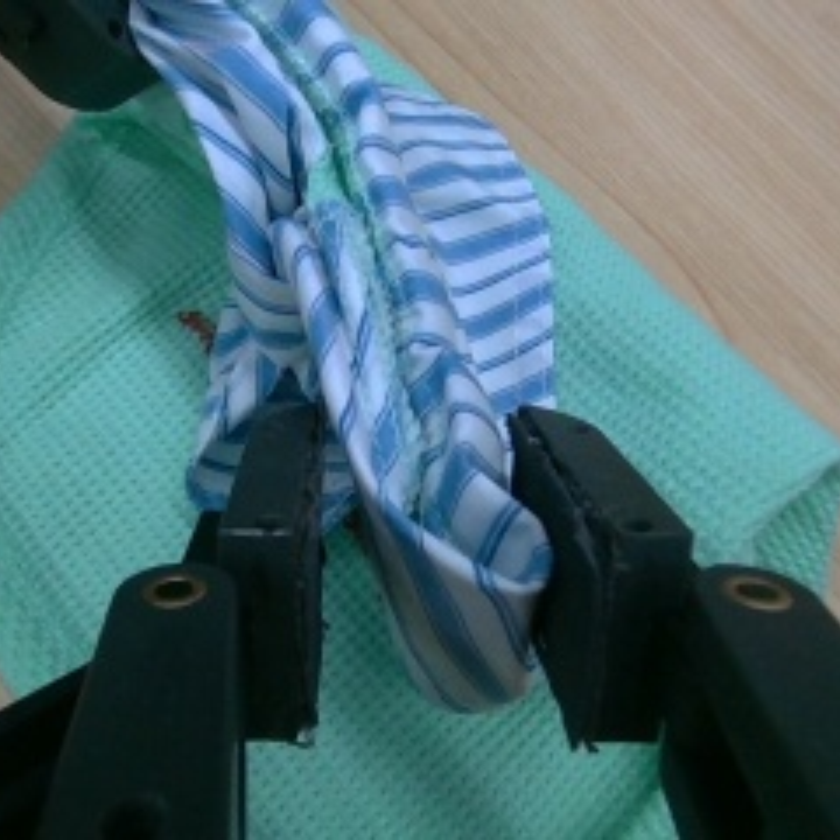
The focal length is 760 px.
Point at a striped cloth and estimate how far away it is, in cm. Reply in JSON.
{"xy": [386, 320], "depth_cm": 9.3}
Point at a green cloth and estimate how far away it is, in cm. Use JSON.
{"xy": [57, 379], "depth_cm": 15.0}
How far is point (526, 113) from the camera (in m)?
0.194
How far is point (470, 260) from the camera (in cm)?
10.8
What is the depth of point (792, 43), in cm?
21.4
